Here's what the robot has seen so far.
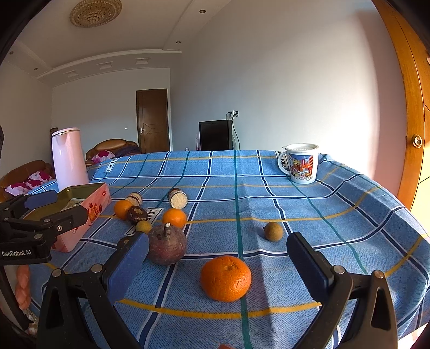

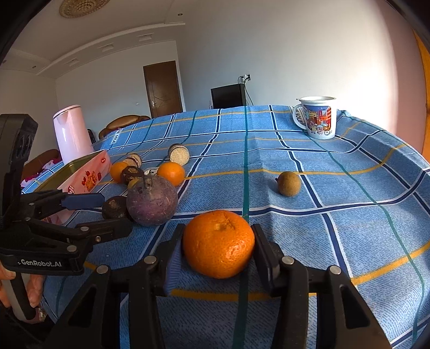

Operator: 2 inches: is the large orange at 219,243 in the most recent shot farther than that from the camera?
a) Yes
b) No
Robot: a) Yes
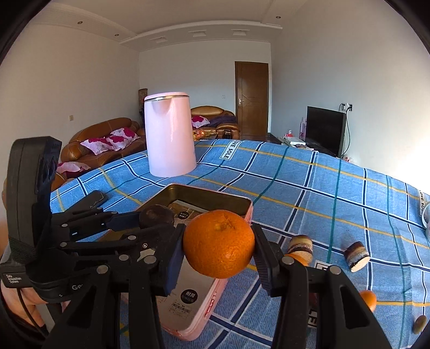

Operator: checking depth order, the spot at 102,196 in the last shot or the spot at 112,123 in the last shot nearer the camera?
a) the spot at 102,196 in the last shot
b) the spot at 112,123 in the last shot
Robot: a) the spot at 102,196 in the last shot
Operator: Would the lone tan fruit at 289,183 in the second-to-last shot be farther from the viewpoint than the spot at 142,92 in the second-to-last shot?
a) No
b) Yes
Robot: a) No
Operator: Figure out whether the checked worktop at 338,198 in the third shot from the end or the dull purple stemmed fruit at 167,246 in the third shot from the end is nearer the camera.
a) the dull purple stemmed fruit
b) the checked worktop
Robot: a) the dull purple stemmed fruit
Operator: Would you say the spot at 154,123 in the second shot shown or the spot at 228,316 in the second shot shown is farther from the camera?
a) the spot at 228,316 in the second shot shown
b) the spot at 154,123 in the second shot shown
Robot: b) the spot at 154,123 in the second shot shown
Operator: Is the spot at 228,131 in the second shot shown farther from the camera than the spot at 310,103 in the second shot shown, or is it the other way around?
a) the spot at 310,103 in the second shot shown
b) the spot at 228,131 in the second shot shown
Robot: b) the spot at 228,131 in the second shot shown
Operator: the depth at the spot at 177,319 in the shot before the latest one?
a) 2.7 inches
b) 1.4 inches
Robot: a) 2.7 inches
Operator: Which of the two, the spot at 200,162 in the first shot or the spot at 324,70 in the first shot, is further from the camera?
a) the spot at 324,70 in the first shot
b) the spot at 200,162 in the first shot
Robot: a) the spot at 324,70 in the first shot
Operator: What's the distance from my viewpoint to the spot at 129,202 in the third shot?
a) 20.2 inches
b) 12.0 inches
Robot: b) 12.0 inches
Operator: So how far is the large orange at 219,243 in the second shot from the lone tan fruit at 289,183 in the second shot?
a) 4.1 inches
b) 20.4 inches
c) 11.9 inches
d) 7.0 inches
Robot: a) 4.1 inches
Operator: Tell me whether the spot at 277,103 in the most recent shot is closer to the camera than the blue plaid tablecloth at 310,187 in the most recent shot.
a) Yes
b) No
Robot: b) No
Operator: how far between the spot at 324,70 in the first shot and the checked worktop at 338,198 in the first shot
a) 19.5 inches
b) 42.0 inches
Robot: b) 42.0 inches
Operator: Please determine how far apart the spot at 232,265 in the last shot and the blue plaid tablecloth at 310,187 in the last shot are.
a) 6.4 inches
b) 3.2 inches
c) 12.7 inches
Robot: c) 12.7 inches
